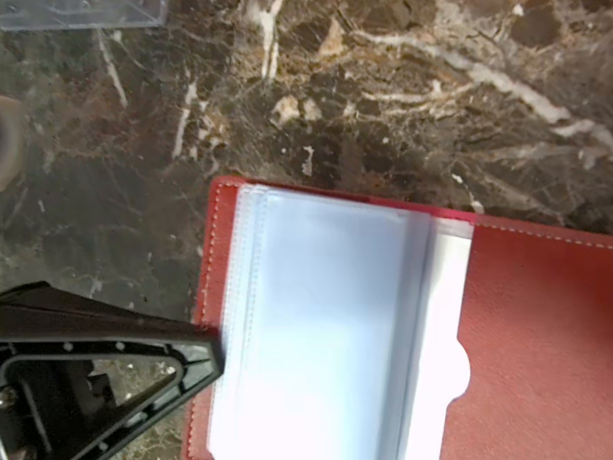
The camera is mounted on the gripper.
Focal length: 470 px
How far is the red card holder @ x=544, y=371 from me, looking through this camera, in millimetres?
The red card holder @ x=544, y=371 sits about 138 mm away.
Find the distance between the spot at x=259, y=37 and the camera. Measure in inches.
I'd say 9.0 in.
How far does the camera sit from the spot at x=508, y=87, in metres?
Roughly 0.152 m.
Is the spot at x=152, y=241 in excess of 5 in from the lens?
yes
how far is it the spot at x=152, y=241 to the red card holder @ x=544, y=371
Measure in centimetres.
Around 21.4 cm, point to point.
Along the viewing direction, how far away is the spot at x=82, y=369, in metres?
0.197 m or so.
